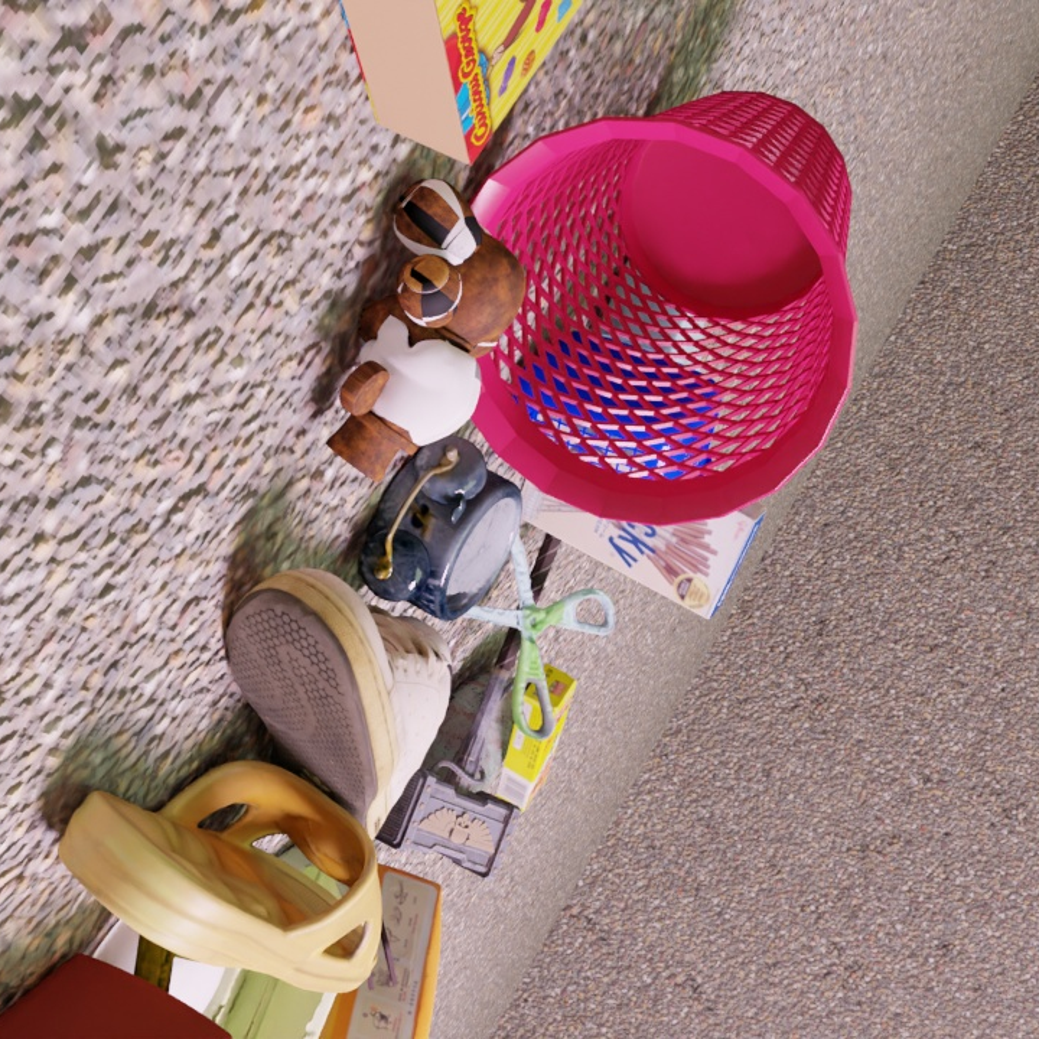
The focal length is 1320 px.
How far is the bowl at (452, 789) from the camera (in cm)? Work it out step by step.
Edges: (498, 674), (424, 847)
Real size across the view ≈ 14.4 cm
Apparent size = √((498 - 424)² + (847 - 674)²) = 188 px
Distance = focal length × real size / apparent size = 1320 × 14.4 / 188 = 101.1 cm
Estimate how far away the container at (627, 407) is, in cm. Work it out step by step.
Edges: (510, 382), (714, 430)
Real size across the view ≈ 12.2 cm
Apparent size = √((714 - 510)² + (430 - 382)²) = 210 px
Distance = focal length × real size / apparent size = 1320 × 12.2 / 210 = 76.7 cm
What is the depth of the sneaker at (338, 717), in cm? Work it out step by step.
Edges: (250, 590), (423, 760)
Real size across the view ≈ 11.7 cm
Apparent size = √((423 - 250)² + (760 - 590)²) = 243 px
Distance = focal length × real size / apparent size = 1320 × 11.7 / 243 = 63.6 cm
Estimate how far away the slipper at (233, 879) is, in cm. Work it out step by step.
Edges: (66, 826), (382, 908)
Real size across the view ≈ 15.1 cm
Apparent size = √((382 - 66)² + (908 - 826)²) = 326 px
Distance = focal length × real size / apparent size = 1320 × 15.1 / 326 = 61.1 cm
